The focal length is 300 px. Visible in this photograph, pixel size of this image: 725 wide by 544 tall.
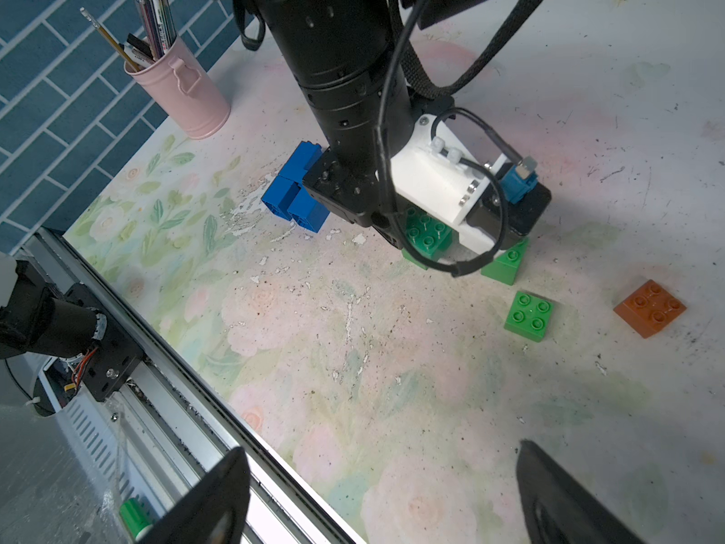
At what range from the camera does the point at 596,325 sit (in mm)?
258

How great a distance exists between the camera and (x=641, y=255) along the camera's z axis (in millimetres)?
268

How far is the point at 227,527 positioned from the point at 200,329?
1.153 ft

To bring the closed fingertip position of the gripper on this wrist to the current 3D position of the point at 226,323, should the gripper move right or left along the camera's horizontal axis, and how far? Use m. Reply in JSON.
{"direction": "left", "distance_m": 0.171}

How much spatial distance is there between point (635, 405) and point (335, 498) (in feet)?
0.850

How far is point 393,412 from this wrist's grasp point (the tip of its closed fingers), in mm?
203

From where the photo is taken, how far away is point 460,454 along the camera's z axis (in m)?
0.253

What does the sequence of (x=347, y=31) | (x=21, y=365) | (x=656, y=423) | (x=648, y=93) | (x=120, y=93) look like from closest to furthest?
(x=347, y=31) < (x=656, y=423) < (x=648, y=93) < (x=21, y=365) < (x=120, y=93)

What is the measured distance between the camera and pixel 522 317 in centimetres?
26.1

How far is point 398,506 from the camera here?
0.253m

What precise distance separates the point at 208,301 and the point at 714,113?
1.948 feet

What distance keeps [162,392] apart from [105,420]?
0.266ft

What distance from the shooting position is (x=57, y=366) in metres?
0.439

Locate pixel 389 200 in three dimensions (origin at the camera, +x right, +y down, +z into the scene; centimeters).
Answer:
(1.7, -4.0, 18.6)

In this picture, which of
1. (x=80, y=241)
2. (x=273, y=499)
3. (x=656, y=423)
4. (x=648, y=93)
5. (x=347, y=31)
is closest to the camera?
(x=347, y=31)

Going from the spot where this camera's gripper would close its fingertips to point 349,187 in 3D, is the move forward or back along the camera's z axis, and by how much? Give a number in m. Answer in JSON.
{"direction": "forward", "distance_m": 0.114}

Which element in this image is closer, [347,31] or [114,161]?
[347,31]

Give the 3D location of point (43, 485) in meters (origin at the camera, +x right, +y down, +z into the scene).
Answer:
(-0.376, 0.235, 0.371)

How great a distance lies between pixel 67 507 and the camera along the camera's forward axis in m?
0.348

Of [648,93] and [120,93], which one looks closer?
[648,93]

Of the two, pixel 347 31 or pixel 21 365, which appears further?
pixel 21 365

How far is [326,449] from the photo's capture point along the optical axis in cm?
29.0

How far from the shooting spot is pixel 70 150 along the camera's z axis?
0.578m

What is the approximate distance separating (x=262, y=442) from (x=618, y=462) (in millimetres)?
310

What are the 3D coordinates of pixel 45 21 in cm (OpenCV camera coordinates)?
(-48.3, -35.6, 50.0)

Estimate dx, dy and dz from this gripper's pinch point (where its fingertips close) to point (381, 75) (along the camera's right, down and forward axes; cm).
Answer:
(0.6, -14.7, 6.6)

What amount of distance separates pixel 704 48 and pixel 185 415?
0.691 metres
